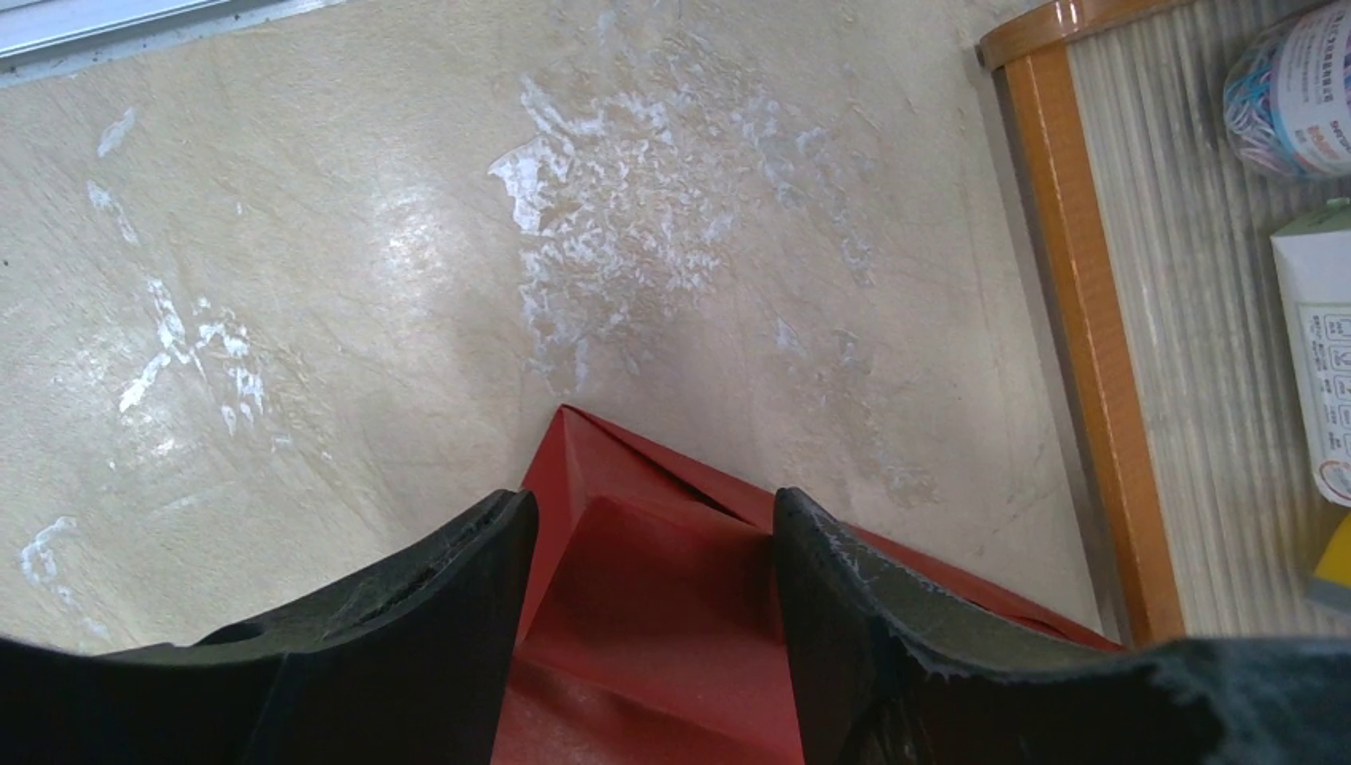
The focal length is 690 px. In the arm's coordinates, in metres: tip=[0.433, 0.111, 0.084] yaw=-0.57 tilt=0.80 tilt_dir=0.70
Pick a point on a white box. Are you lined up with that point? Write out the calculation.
White box: pixel (1310, 243)
Going straight down, the gripper lands at: (596, 448)
Error right in the image: about 0.252 m
Error up in the image: about 0.069 m
Image right, in the arm's axes = (cos(yaw), sin(yaw)) = (cos(-0.57), sin(-0.57)) = (0.842, -0.540)
Image up, in the arm's axes = (-sin(yaw), cos(yaw)) = (0.540, 0.842)
Move = error right * image right + error up * image up = 0.252 * (0.842, -0.540) + 0.069 * (0.540, 0.842) = (0.249, -0.078) m
New position = tip + move = (0.433, 0.111) + (0.249, -0.078) = (0.682, 0.033) m
Distance to move = sqrt(0.249^2 + (-0.078)^2) = 0.261 m
Lined up (within 0.02 m)? 0.261 >= 0.02, so no
